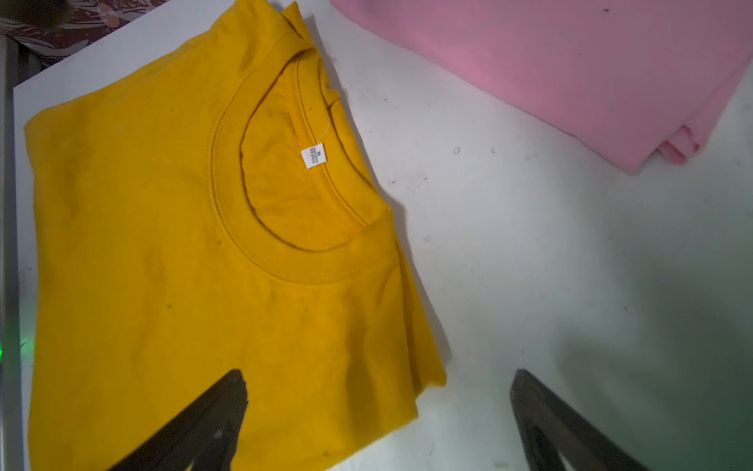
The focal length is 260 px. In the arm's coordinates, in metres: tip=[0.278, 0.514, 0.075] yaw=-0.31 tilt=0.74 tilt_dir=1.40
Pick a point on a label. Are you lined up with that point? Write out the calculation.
Label: pixel (315, 156)
Spot straight below the gripper: (388, 363)
Gap right in the picture ≈ -0.049 m
Gap up in the picture ≈ 0.118 m
Picture right, in the arm's axes = (cos(yaw), sin(yaw)) = (cos(-0.31), sin(-0.31)) = (0.952, -0.305)
Picture up, in the arm's axes = (-sin(yaw), cos(yaw)) = (0.305, 0.952)
Move = gap right · picture right + gap up · picture up = -0.049 · (0.952, -0.305) + 0.118 · (0.305, 0.952) = (-0.011, 0.127) m
New position = tip + move = (0.278, 0.514) + (-0.011, 0.127) = (0.267, 0.641) m
Distance to move = √((-0.011)² + 0.127²) = 0.127 m
Lined up (within 0.02 m)? 0.127 ≥ 0.02, so no
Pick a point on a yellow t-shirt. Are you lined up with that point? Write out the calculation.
Yellow t-shirt: pixel (220, 257)
Spot straight below the gripper: (388, 363)
Gap right in the picture ≈ -0.110 m
Gap up in the picture ≈ 0.054 m
Picture right, in the arm's axes = (cos(yaw), sin(yaw)) = (cos(-0.31), sin(-0.31)) = (0.952, -0.305)
Picture up, in the arm's axes = (-sin(yaw), cos(yaw)) = (0.305, 0.952)
Move = gap right · picture right + gap up · picture up = -0.110 · (0.952, -0.305) + 0.054 · (0.305, 0.952) = (-0.088, 0.085) m
New position = tip + move = (0.278, 0.514) + (-0.088, 0.085) = (0.190, 0.599) m
Distance to move = √((-0.088)² + 0.085²) = 0.122 m
Lined up (within 0.02 m)? 0.122 ≥ 0.02, so no
